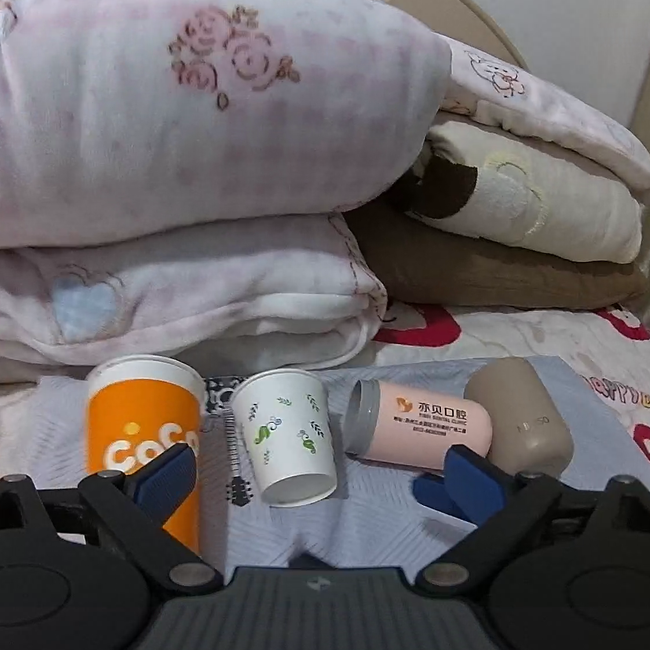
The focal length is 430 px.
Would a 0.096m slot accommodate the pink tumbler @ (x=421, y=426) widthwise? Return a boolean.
true
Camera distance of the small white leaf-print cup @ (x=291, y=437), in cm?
around 27.1cm
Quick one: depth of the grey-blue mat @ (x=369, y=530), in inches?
around 11.3in
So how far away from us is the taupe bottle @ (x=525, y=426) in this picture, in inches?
around 12.1in
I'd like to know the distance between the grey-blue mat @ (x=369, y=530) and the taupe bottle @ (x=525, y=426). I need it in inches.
around 5.7in
